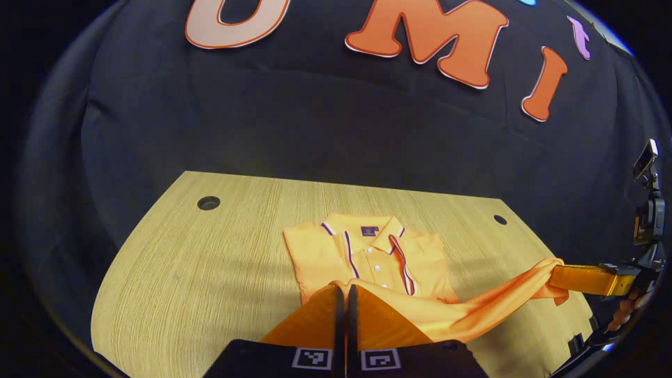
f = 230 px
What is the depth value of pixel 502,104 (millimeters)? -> around 442mm
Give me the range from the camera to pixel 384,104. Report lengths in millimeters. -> around 473mm
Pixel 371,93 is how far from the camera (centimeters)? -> around 45.6cm
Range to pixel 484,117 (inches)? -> around 19.0in
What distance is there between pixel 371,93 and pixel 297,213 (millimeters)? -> around 345mm
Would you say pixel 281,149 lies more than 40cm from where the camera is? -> yes
